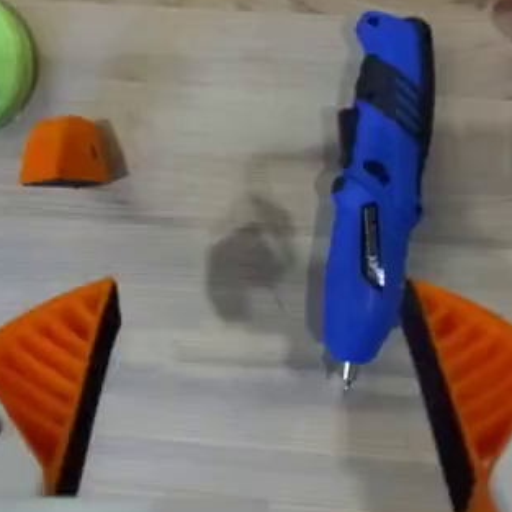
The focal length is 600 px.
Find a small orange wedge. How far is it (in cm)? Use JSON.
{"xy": [67, 152], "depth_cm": 31.6}
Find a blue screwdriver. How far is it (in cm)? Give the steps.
Location: (380, 198)
Edges: (359, 363), (396, 17)
Apparent span = √((396 − 359)² + (363 − 17)²) = 348 px
Actual span ≈ 19.8 cm
Distance = focal length × actual span / apparent span = 600 × 19.8 / 348 = 34.1 cm
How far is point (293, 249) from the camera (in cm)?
38.6
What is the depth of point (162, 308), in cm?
39.6
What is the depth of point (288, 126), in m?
0.376
